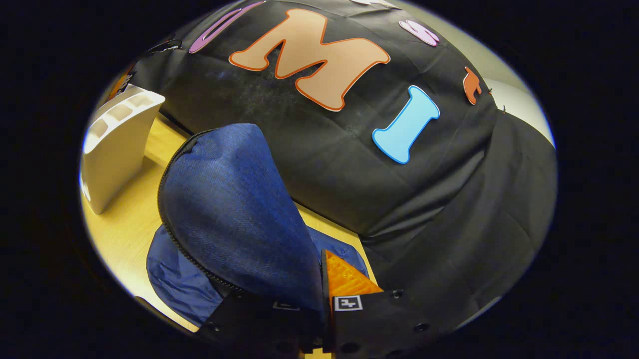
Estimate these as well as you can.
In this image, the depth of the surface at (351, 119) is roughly 16.0 inches.
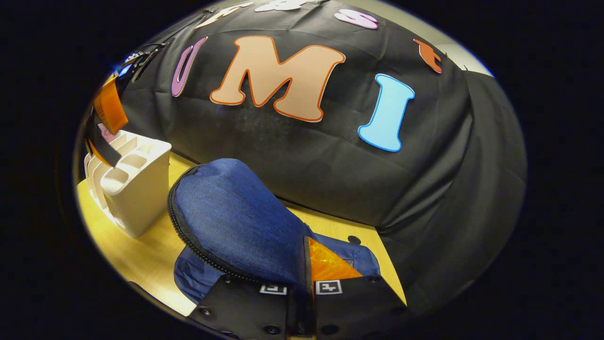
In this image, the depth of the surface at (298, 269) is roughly 3.5 inches.
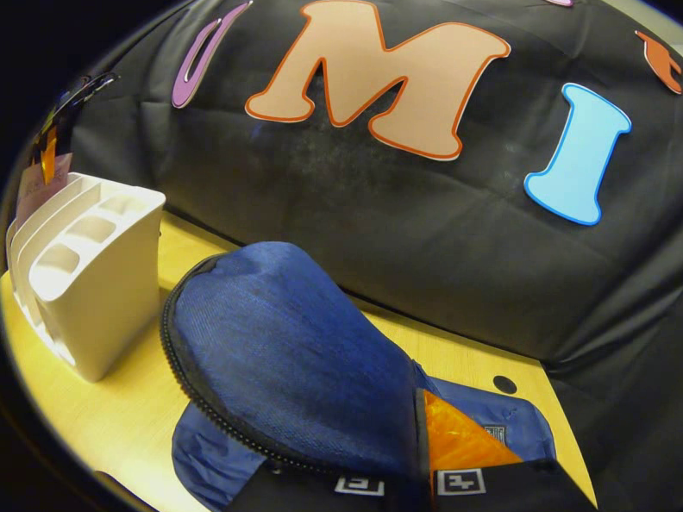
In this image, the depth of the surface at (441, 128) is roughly 14.5 inches.
